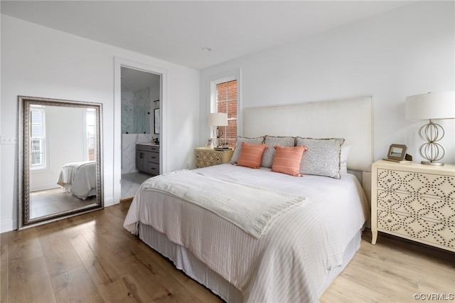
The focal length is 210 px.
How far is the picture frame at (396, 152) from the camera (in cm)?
221.3
